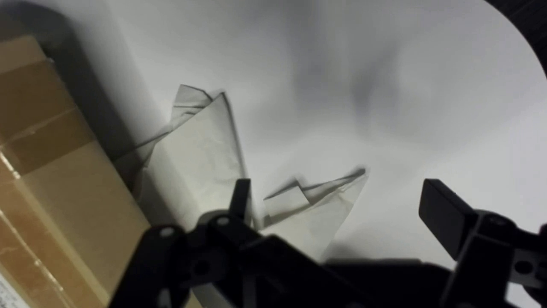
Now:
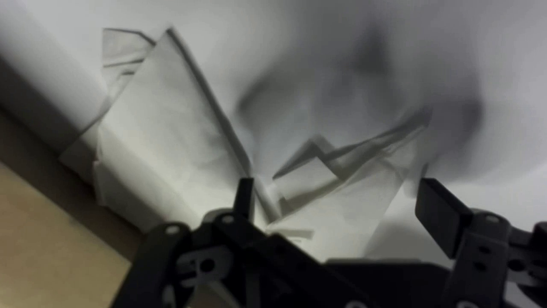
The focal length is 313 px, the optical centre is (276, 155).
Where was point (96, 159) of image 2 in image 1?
[146, 166]
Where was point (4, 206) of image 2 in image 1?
[97, 182]
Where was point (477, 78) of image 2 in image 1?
[395, 152]
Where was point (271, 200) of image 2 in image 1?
[259, 216]
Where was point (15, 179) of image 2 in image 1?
[107, 166]
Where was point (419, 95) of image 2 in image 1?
[363, 157]
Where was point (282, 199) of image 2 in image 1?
[267, 216]
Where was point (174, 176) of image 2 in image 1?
[197, 187]
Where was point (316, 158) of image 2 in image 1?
[297, 187]
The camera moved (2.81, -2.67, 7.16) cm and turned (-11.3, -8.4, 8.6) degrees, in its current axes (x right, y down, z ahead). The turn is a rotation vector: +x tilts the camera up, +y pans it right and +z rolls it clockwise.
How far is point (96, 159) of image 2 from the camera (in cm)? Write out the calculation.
In image 1: (146, 166)
Lens distortion: small
With the camera's turn undone = (146, 166) rotated by (11.3, 8.4, -8.6) degrees = (195, 120)
Disparity in x = 195 - 96 = 99 px
Pixels from centre = 195 - 276 = -81 px
Depth = (focal length * move right - pixels from centre * move ahead) / disparity = (313 * 2.81 - (-81) * 7.16) / 99 = (879.53 - (-579.96)) / 99 = 1459.49 / 99 = 14.7 cm
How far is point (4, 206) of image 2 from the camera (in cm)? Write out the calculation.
In image 1: (97, 182)
Lens distortion: small
With the camera's turn undone = (97, 182) rotated by (11.3, 8.4, -8.6) degrees = (155, 142)
Disparity in x = 155 - 4 = 151 px
Pixels from centre = 155 - 276 = -121 px
Depth = (focal length * move right - pixels from centre * move ahead) / disparity = (313 * 2.81 - (-121) * 7.16) / 151 = (879.53 - (-866.36)) / 151 = 1745.89 / 151 = 11.6 cm
